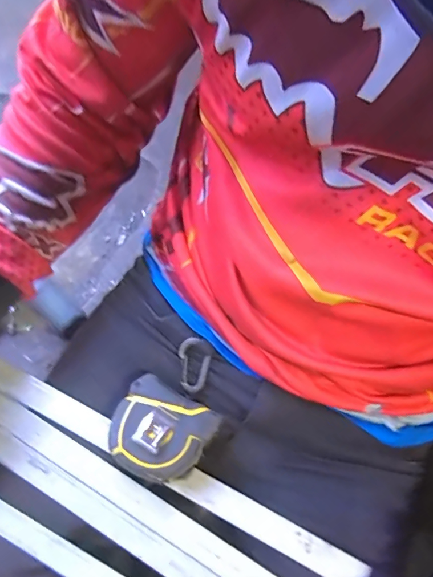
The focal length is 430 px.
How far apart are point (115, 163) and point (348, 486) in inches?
13.18

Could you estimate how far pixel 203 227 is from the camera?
1.129 ft

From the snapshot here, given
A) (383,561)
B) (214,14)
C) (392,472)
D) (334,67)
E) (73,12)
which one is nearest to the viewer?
(334,67)

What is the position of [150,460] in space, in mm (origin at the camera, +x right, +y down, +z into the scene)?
(-52, 135, 318)

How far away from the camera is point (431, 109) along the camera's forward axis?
0.696 ft

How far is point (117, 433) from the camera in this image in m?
0.330

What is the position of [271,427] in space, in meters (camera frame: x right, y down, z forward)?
(0.045, 0.116, 0.346)

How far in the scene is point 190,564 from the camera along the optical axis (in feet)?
1.050

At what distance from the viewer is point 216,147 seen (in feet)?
1.020

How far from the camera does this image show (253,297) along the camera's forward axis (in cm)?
30.6

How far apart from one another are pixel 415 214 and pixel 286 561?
0.277m

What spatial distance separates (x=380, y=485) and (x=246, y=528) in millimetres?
120

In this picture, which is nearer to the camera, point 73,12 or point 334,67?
point 334,67

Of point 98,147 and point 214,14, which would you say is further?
point 98,147

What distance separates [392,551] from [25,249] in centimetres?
38.7

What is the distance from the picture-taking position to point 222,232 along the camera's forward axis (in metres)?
0.321

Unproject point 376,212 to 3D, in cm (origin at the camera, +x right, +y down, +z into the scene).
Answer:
(9.0, -4.0, 26.7)

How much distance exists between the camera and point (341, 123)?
0.781 ft

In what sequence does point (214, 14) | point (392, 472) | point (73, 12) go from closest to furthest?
point (214, 14) → point (73, 12) → point (392, 472)

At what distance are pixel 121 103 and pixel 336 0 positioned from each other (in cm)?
18.0

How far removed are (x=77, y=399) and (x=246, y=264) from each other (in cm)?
20.5

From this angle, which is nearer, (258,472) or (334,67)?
(334,67)

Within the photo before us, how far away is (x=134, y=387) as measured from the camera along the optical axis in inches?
13.88
